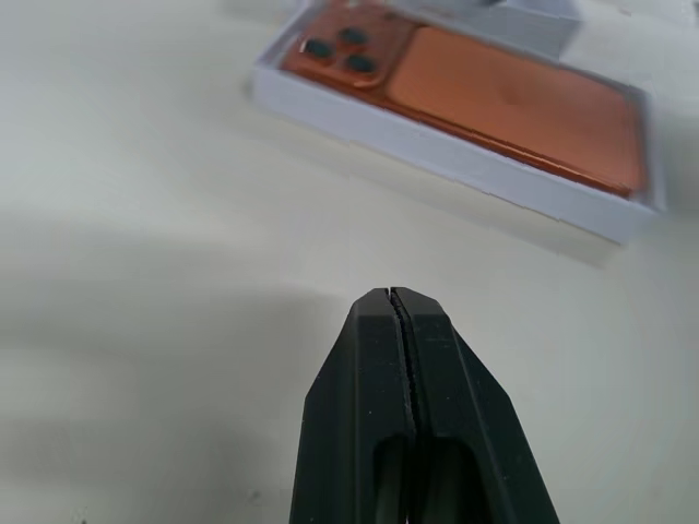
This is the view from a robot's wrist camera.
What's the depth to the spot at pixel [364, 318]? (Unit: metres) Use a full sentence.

In camera coordinates, the spot at pixel [364, 318] has a depth of 0.08 metres.

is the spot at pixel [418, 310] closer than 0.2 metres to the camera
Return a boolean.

true

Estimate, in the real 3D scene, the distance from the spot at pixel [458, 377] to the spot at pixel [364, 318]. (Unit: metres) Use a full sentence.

A straight line from the spot at pixel [458, 377] to the spot at pixel [364, 318] would be 0.02 metres long.

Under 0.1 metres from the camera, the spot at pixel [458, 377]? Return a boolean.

true

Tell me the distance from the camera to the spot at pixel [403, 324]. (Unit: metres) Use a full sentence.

Relative to the camera, the spot at pixel [403, 324] sits at a depth of 0.07 metres.

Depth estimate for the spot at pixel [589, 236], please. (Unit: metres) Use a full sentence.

Seen from the camera, the spot at pixel [589, 236] lies at a depth of 0.19 metres.

